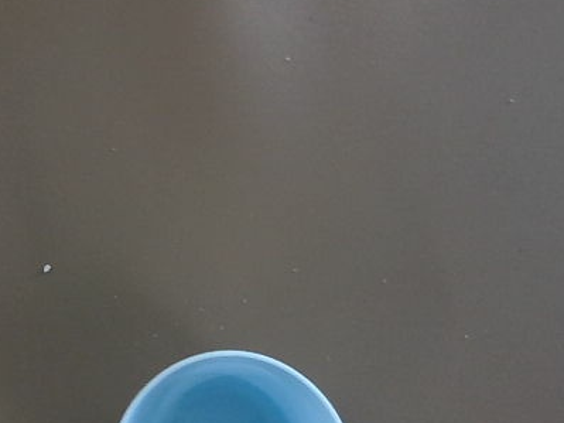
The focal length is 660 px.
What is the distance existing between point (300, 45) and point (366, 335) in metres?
0.14

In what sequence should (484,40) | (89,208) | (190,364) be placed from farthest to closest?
(484,40), (89,208), (190,364)

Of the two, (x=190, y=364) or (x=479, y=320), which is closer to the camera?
(x=190, y=364)

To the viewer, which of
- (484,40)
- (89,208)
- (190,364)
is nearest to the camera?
(190,364)

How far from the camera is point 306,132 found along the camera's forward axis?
0.32 meters

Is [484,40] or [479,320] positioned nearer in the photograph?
[479,320]

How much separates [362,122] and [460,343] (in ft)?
0.36

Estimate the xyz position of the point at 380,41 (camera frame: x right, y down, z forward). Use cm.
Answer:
(4.7, -8.1, 33.1)

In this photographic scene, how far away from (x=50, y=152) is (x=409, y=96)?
0.17 meters

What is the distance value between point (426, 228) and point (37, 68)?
0.20 metres

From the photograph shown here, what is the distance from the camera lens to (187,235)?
295 millimetres

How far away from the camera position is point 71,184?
0.961ft

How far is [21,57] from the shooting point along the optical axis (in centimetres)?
30.4

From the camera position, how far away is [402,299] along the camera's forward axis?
302 millimetres

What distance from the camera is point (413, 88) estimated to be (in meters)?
0.33

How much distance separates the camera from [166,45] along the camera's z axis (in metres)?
0.32

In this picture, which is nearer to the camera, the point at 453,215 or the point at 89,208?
the point at 89,208

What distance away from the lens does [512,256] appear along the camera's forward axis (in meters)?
0.31

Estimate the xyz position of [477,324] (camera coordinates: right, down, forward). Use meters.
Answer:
(0.088, 0.051, 0.304)

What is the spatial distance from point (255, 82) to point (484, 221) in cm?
12.5

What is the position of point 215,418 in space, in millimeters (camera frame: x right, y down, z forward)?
(-28, 89, 276)

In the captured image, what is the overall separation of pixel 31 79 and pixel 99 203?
0.07 metres

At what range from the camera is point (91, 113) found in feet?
0.99
